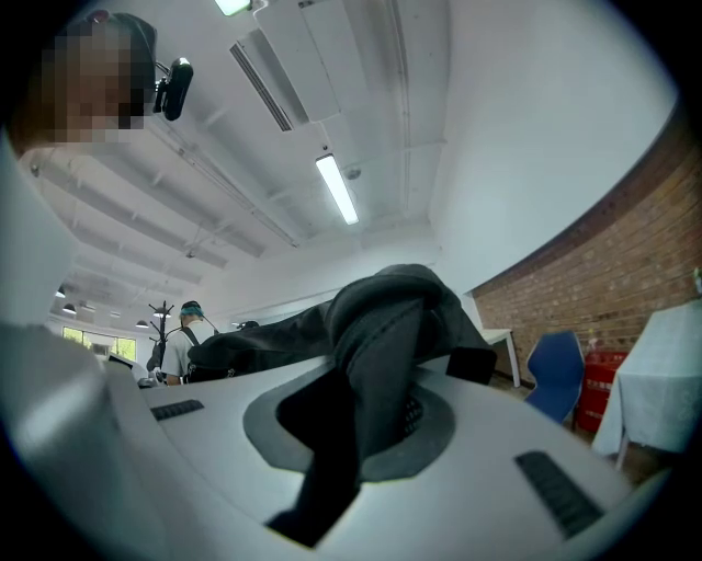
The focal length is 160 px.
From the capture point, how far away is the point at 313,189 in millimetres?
2373

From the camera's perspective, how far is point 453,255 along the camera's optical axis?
2.455 metres

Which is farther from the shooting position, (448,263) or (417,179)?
(448,263)

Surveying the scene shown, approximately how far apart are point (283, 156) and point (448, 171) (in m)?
2.148

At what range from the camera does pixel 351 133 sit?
1.571 metres

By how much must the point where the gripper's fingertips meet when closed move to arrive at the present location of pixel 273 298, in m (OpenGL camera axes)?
(-1.768, -0.424, -3.392)

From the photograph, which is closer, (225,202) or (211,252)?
(225,202)

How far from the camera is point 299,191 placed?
93.33 inches

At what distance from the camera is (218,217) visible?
2443 mm

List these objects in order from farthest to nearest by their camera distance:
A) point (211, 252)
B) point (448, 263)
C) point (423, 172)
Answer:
point (211, 252), point (448, 263), point (423, 172)

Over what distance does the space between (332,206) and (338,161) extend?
930 millimetres

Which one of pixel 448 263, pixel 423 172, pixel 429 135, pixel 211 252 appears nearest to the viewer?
pixel 429 135

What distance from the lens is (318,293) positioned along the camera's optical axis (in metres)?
3.257

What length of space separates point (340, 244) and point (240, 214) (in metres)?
2.007

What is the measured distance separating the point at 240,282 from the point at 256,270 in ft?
1.996

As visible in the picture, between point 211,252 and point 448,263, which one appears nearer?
point 448,263

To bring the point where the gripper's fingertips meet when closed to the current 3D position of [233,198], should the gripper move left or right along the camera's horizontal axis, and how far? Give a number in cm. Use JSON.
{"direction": "left", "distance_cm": 177.8}

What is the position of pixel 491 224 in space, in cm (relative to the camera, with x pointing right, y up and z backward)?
(141.0, 54.2, -134.3)

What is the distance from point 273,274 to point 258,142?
2744 mm

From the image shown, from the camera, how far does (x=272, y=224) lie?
2801 mm

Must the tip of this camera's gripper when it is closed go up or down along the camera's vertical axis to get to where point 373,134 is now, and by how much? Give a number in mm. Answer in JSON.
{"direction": "up", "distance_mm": 1760}

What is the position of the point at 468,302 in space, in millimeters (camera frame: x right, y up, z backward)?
(1934, -426, -2411)

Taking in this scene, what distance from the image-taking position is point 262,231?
3.158m

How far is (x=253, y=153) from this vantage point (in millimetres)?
1643

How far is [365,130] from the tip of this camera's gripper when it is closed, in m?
2.289

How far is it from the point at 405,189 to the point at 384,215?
2.454 ft

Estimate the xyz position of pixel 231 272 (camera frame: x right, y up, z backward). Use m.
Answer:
(-3.431, 0.146, -4.103)
